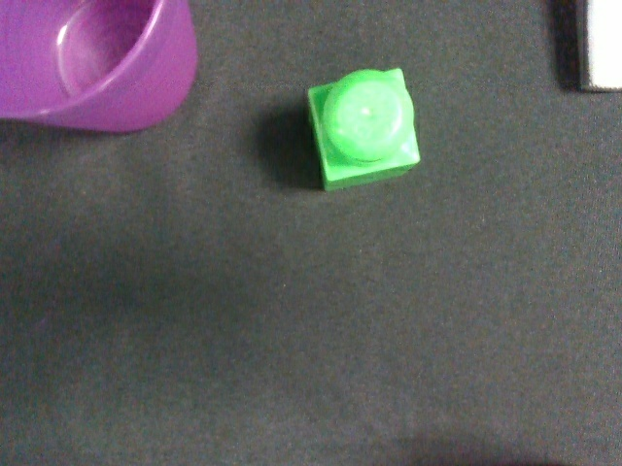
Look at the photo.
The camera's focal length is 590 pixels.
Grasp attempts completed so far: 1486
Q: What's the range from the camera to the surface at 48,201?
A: About 22.9 cm
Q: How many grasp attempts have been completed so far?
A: So far, 1486 grasp attempts have been completed.
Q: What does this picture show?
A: A bright green toy block with a round stud sits on a dark surface, with part of a purple cup at the upper left and the edge of a white object at the upper right.
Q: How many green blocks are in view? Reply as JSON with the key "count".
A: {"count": 1}
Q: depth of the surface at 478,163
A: About 22.7 cm
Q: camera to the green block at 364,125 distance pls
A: About 17.2 cm
